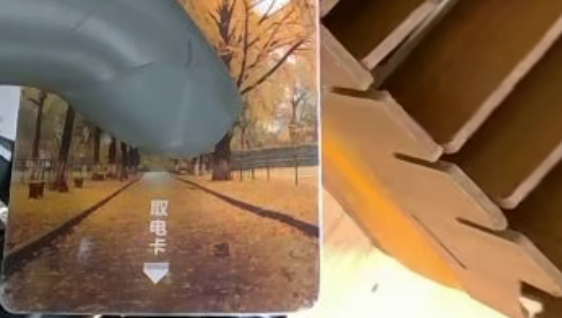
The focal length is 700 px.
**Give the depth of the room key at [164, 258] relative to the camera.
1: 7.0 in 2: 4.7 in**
2

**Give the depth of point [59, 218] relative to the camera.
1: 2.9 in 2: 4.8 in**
2

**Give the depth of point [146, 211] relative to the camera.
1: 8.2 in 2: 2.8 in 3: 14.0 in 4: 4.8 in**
4

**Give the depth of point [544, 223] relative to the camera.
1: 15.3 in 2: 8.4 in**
2

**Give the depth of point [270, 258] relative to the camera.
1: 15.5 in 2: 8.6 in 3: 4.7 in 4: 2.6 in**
3

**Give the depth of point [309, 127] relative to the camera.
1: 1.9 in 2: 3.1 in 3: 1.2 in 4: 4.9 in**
4

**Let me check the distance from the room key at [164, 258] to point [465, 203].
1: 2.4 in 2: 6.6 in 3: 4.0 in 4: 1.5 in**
3

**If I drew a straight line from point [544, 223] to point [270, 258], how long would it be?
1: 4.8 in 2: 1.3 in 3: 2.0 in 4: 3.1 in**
1

